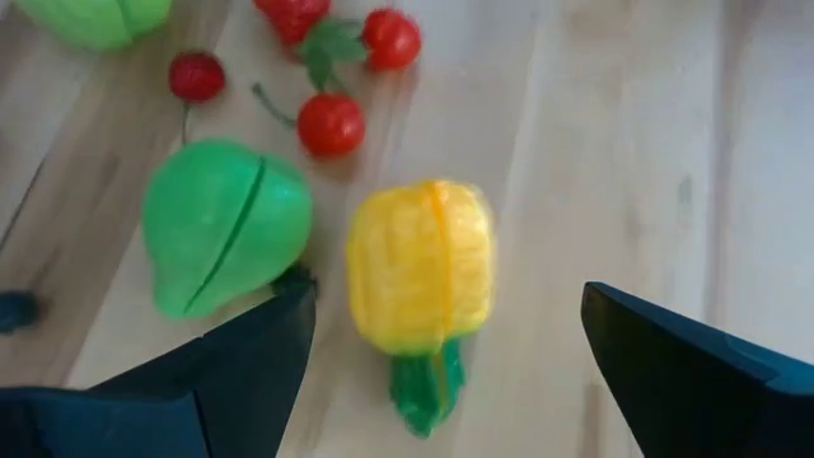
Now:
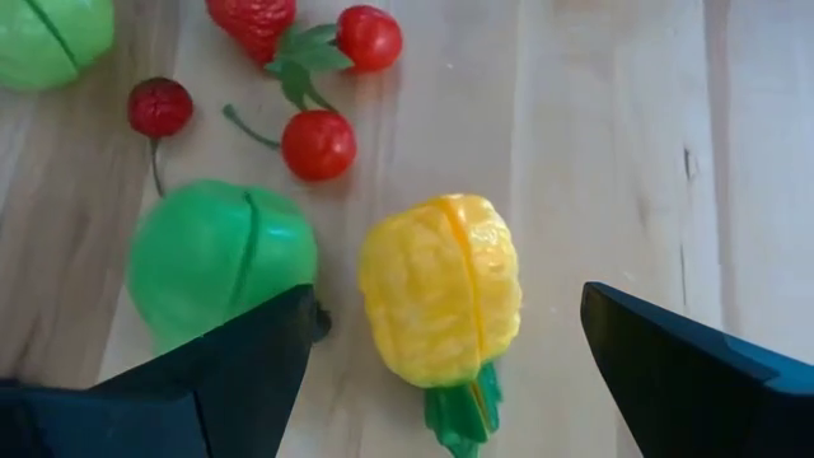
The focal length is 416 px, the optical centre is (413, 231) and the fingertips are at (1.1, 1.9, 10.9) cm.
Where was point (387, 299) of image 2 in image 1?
[364, 264]
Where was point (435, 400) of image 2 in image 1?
[399, 369]
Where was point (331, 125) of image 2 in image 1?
[344, 108]
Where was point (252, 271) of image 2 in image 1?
[249, 221]
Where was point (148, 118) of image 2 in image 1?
[184, 83]
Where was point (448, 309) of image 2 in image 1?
[419, 280]
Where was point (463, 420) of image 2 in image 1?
[423, 393]
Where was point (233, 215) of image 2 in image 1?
[241, 168]
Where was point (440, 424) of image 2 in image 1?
[401, 394]
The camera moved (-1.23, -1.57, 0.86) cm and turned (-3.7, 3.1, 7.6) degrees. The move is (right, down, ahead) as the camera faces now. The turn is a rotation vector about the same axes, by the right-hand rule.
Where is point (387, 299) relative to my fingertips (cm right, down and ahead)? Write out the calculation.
In image 1: (364, 264)
Lens distortion: small
With the camera's turn undone = (364, 264) rotated by (3.7, -3.1, -7.6) degrees = (344, 245)
Disparity in y = 245 - 299 = -54 px
Pixels from centre = 245 - 231 = 14 px
Depth = (focal length * move down - pixels from centre * move ahead) / disparity = (416 * (-1.57) - 14 * 0.86) / (-54) = (-653.12 - 12.04) / (-54) = -665.16 / (-54) = 12.3 cm
Right of the camera = (x - centre x) * depth / focal length = (387 - 413) * 12.3 / 416 = -0.8 cm
Down from the camera = (y - centre y) * depth / focal length = (299 - 231) * 12.3 / 416 = 2.0 cm
Offset = (right, down, depth) - fingertips = (-0.8, 2.0, 12.3) - (1.1, 1.9, 10.9) = (-1.9, 0.1, 1.4) cm
Is that point where the fingertips would close? maybe
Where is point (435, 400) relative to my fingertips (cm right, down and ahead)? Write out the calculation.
In image 1: (399, 369)
Lens distortion: small
With the camera's turn undone = (399, 369) rotated by (3.7, -3.1, -7.6) degrees = (393, 342)
Disparity in y = 342 - 400 = -58 px
Pixels from centre = 342 - 231 = 111 px
Depth = (focal length * move down - pixels from centre * move ahead) / disparity = (416 * (-1.57) - 111 * 0.86) / (-58) = (-653.12 - 95.46) / (-58) = -748.58 / (-58) = 12.9 cm
Right of the camera = (x - centre x) * depth / focal length = (435 - 413) * 12.9 / 416 = 0.7 cm
Down from the camera = (y - centre y) * depth / focal length = (400 - 231) * 12.9 / 416 = 5.2 cm
Offset = (right, down, depth) - fingertips = (0.7, 5.2, 12.9) - (1.1, 1.9, 10.9) = (-0.4, 3.3, 2.0) cm
Is that point where the fingertips would close? no
